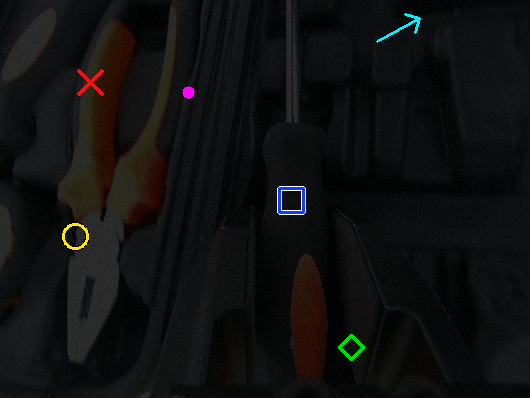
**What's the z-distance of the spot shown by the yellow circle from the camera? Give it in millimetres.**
117 mm

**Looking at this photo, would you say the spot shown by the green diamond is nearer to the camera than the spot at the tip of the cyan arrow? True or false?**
true

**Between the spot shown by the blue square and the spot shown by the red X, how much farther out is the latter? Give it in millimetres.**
41 mm

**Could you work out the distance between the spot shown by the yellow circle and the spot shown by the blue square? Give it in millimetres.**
83 mm

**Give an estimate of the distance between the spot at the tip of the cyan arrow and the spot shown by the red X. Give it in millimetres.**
123 mm

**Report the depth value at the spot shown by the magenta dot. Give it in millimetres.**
112 mm

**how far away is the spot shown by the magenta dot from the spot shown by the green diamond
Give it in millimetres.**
92 mm

